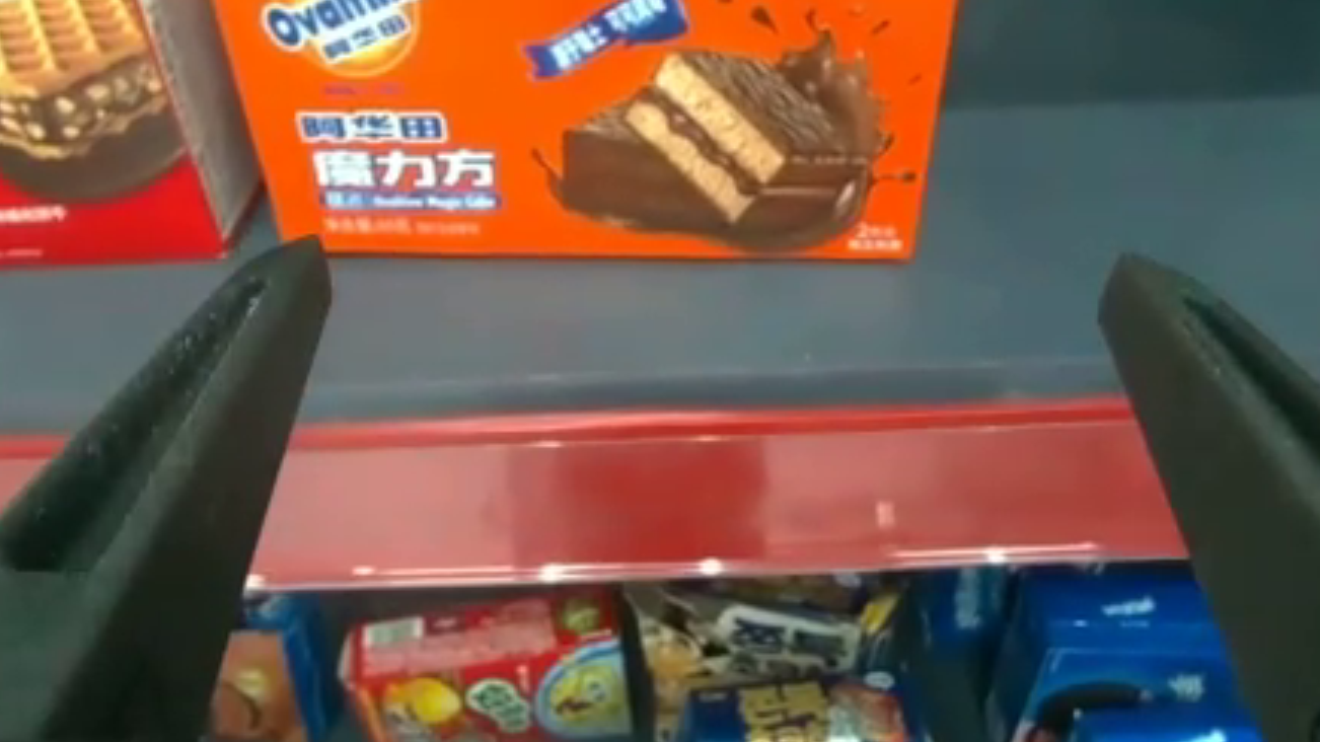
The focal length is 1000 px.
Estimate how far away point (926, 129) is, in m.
0.24
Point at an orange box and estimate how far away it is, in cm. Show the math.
Location: (585, 38)
Edge pixels: (229, 45), (947, 45)
Apparent size = 947 - 229 = 718 px
True size ≈ 16.2 cm
Depth = focal length * true size / apparent size = 1000 * 16.2 / 718 = 22.6 cm
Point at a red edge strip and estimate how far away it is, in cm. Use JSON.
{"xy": [780, 491], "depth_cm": 21.8}
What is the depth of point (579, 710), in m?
0.54
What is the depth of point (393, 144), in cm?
23.7
